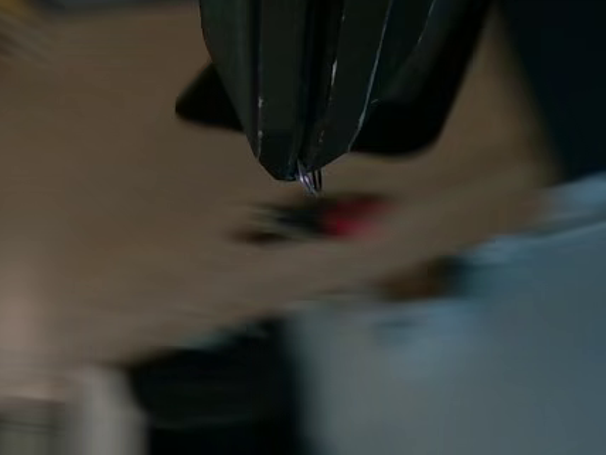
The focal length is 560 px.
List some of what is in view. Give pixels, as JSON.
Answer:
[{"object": "black holder", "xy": [436, 50]}]

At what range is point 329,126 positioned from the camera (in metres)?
0.087

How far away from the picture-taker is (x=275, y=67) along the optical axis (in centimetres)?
7.7

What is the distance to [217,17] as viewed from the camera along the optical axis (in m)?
0.072

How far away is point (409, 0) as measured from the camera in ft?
0.231

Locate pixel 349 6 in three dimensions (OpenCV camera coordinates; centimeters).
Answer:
(0.5, -2.7, 6.9)

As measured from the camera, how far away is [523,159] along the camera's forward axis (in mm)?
445

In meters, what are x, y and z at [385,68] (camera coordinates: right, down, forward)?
(0.011, -0.022, 0.078)

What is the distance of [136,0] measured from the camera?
0.248 metres

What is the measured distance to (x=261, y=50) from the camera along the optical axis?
0.074 metres

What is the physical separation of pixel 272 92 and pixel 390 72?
16mm

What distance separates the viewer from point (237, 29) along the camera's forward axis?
72mm
